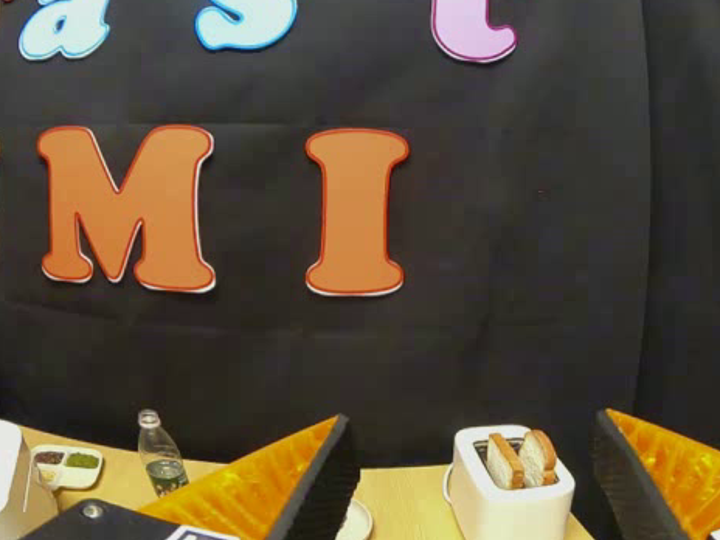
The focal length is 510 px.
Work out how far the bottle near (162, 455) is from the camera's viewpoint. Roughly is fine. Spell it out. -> Twenty-five inches
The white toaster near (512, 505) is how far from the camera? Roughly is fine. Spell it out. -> Twenty inches
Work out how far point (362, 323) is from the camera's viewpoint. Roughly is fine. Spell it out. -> Thirty-three inches
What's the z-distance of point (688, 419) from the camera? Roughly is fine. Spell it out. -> Twenty-eight inches
